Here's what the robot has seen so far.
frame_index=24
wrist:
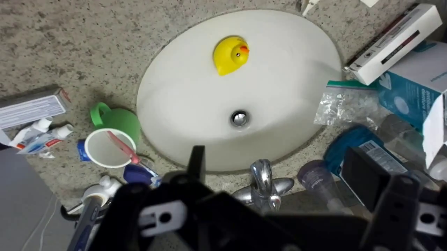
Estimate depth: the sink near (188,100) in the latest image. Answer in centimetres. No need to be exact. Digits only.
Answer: 51
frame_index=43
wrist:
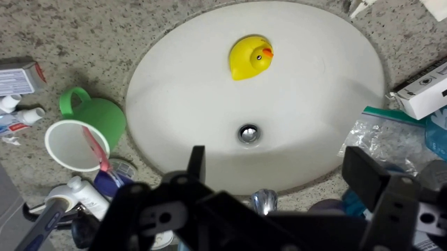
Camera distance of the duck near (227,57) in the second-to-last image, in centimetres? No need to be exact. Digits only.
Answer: 47
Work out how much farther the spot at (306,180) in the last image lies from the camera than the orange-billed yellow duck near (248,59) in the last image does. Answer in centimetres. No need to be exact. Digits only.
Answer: 13
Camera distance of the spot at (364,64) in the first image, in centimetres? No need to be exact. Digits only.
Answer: 46
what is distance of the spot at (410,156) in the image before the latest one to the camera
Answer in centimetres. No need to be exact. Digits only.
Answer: 51
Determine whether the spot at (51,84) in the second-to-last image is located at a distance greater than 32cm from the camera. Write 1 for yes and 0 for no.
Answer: 1
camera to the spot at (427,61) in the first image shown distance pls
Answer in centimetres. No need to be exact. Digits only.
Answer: 43
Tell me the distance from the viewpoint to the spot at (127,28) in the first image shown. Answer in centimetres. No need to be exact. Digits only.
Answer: 40
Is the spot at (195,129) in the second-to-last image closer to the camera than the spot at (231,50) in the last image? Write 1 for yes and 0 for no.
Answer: 0
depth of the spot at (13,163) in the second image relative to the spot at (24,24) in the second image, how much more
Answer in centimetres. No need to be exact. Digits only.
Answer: 11
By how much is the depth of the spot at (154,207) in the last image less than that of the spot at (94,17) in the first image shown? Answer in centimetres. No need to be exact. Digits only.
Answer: 28
